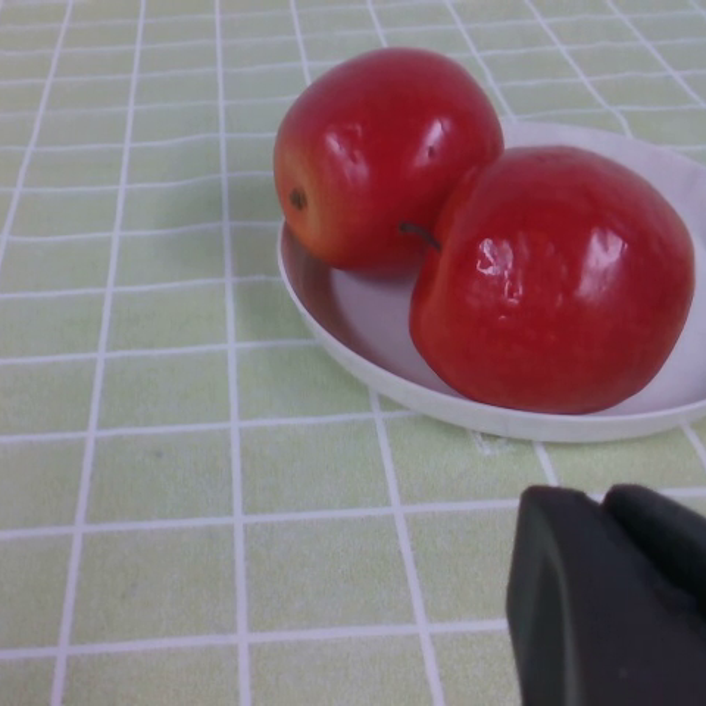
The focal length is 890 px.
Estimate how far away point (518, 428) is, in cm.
27.1
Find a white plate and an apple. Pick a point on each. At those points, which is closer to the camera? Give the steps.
White plate: pixel (358, 316), depth ≈ 33.0 cm
Apple: pixel (553, 294), depth ≈ 24.4 cm
Compare the depths: 24.4 < 33.0
Closer to the camera: apple
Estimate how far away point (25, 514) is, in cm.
27.4
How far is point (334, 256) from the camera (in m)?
0.321
